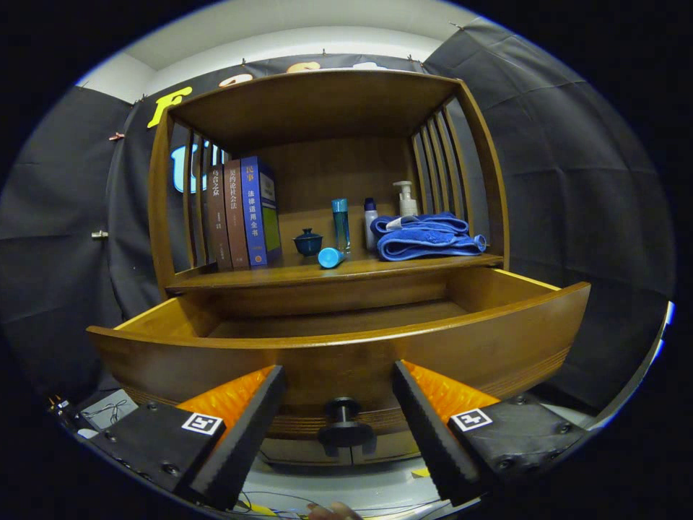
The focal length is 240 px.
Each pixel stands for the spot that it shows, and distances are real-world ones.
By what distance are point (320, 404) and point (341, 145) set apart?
69.7cm

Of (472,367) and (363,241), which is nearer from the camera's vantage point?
(472,367)

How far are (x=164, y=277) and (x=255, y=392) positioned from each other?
313 millimetres

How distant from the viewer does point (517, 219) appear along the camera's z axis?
29.17 inches

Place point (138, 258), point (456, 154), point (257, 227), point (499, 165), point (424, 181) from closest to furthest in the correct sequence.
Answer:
point (499, 165), point (456, 154), point (257, 227), point (424, 181), point (138, 258)

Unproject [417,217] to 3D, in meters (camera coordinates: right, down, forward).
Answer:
(0.131, -0.090, 0.417)

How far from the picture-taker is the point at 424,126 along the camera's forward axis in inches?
20.08

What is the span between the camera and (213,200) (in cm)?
44.6

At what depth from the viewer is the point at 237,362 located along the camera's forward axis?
0.129m

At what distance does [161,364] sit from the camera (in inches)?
4.92

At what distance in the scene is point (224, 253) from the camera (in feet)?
1.540

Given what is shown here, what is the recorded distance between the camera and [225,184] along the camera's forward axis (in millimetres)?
444

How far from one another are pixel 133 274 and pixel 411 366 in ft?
4.479

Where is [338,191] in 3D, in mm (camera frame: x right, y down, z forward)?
(-20, -222, 637)

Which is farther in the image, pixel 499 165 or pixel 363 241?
pixel 363 241

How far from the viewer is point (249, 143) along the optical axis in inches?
21.45

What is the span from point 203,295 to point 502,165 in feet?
3.666
